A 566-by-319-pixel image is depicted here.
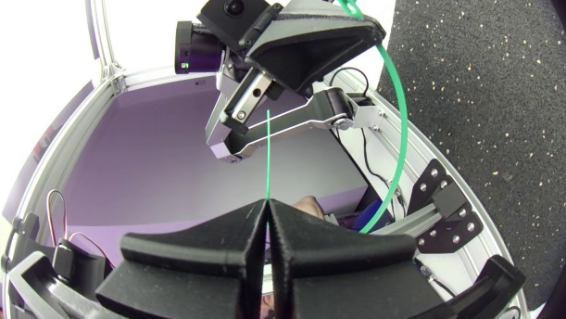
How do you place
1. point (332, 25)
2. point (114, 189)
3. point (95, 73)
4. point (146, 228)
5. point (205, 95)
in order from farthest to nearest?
point (205, 95) > point (114, 189) > point (146, 228) > point (95, 73) > point (332, 25)

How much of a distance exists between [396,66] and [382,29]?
0.379 m

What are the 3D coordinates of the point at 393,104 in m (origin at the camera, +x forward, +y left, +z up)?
(0.406, -0.243, 0.117)

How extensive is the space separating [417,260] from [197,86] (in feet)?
9.728

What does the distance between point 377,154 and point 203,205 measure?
1.234m

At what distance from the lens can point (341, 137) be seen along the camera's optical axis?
0.669m

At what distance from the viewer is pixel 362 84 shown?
1.569 ft

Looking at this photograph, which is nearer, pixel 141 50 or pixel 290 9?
pixel 290 9

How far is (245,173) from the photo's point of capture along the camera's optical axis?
1.600m

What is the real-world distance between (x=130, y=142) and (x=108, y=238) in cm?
94.0

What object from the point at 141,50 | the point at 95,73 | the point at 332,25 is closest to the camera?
the point at 332,25

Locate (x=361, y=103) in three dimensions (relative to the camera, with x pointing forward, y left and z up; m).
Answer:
(0.437, -0.177, 0.123)

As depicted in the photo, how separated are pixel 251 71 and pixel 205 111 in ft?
7.176

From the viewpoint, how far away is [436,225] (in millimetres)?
285

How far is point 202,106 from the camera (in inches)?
87.05

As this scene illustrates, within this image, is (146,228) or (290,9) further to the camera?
(146,228)

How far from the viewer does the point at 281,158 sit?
1639mm

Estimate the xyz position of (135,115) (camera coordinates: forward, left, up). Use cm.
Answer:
(196.6, 169.8, 49.2)

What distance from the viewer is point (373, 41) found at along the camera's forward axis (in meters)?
0.077

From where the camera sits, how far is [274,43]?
0.109 m

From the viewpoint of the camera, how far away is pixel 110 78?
48.6 centimetres

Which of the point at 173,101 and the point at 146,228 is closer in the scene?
the point at 146,228

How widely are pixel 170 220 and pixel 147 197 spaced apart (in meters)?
0.266
